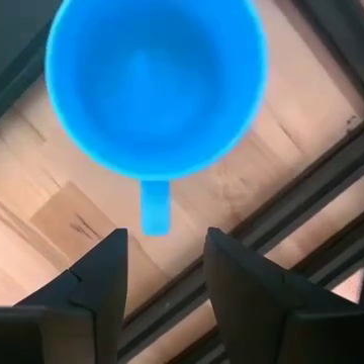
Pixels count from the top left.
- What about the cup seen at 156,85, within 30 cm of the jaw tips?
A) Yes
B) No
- A)
